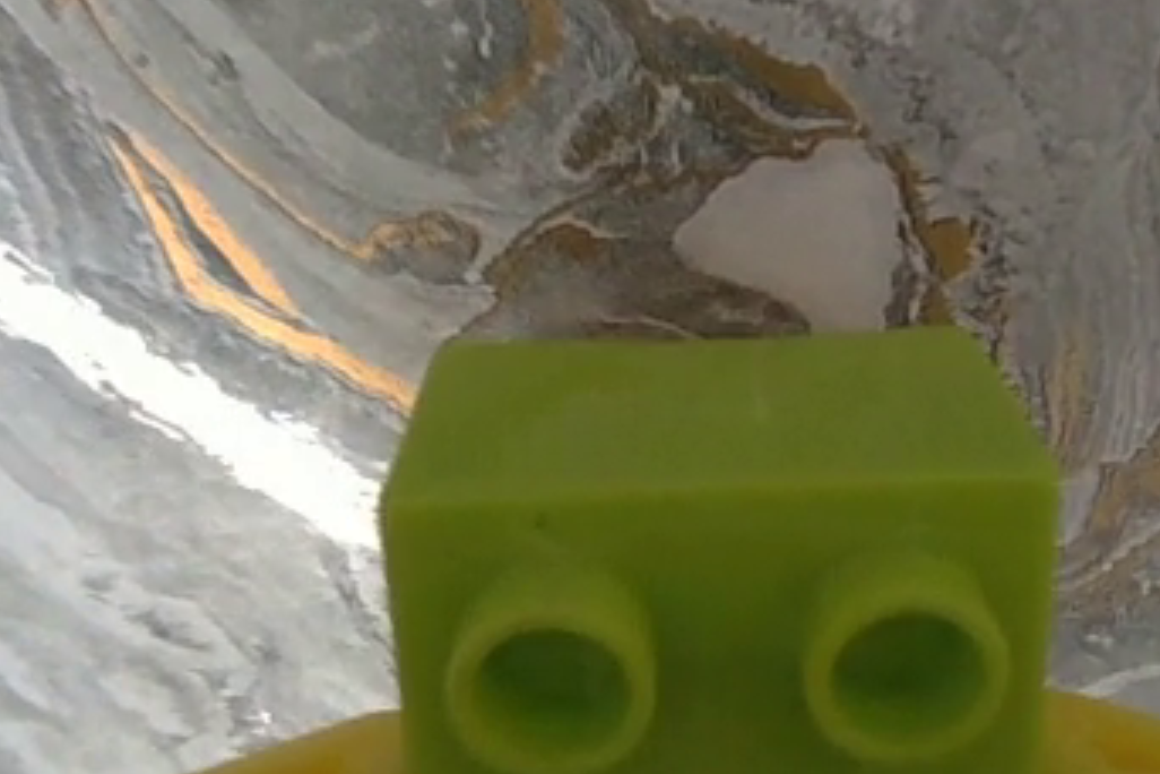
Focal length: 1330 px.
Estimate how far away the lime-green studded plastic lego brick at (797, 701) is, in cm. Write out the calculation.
Actual size ≈ 3.3 cm
Edges: (405, 701), (1039, 701)
Apparent size = 1039 − 405 = 634 px
Distance = focal length × actual size ÷ apparent size = 1330 × 3.3 ÷ 634 = 6.9 cm
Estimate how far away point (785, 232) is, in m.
0.117
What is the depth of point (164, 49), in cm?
11.0
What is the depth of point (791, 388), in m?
0.075
